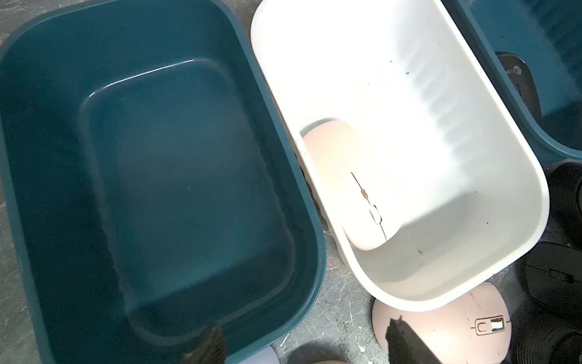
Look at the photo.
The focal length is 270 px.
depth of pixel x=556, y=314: 21.4 cm.
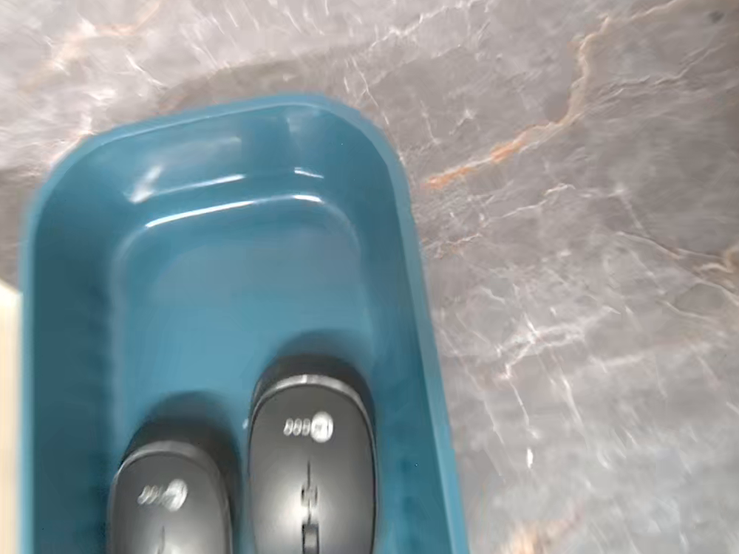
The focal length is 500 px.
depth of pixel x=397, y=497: 22.6 cm.
